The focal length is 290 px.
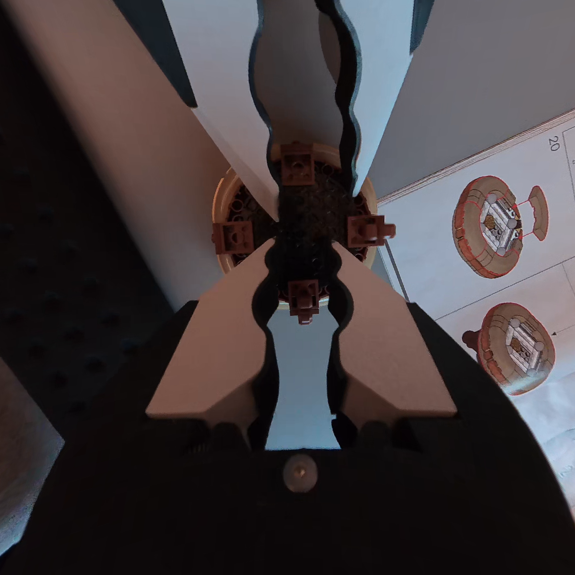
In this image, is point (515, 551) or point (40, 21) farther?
point (40, 21)

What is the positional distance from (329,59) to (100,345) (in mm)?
223

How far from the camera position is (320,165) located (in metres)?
0.152

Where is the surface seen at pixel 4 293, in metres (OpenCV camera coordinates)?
(-0.159, 0.002, 0.177)

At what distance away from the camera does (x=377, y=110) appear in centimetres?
10.6

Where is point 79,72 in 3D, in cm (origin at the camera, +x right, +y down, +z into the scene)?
(-11.7, -12.3, 16.5)

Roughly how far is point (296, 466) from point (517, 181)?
0.234 meters

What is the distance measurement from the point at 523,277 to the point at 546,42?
0.154 metres

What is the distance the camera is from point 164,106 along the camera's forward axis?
171 millimetres

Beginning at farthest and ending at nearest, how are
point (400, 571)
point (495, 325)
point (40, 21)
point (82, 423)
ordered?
point (495, 325) → point (40, 21) → point (82, 423) → point (400, 571)

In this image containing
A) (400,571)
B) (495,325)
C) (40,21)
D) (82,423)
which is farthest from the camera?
(495,325)

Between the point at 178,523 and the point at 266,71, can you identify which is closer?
the point at 178,523

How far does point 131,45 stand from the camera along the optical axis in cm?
16.2

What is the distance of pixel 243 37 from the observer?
0.266 feet

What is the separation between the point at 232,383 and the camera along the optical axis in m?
0.072

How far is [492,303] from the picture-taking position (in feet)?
0.695

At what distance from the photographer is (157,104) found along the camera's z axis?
17.0 cm

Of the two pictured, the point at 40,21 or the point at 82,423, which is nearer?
the point at 82,423

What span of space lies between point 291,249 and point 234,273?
0.049 meters

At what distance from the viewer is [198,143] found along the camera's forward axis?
17.7 centimetres

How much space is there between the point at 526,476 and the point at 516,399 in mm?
243

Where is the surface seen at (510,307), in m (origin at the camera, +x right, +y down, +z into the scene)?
(0.169, 0.014, 0.212)

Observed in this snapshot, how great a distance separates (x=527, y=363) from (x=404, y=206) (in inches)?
6.14
